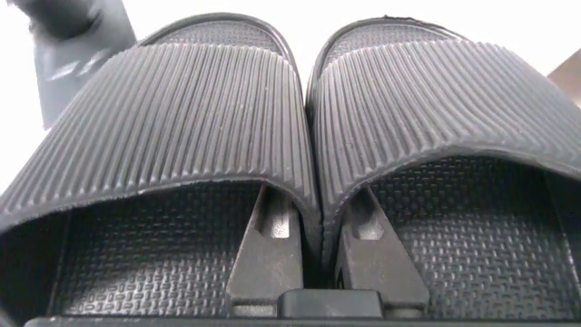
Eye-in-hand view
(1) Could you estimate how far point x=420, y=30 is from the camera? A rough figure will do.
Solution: roughly 140 mm
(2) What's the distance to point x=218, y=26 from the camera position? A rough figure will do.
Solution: roughly 136 mm
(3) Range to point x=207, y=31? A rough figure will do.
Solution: roughly 134 mm
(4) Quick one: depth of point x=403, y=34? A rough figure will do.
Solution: roughly 137 mm
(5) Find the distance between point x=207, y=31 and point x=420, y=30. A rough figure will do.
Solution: roughly 99 mm
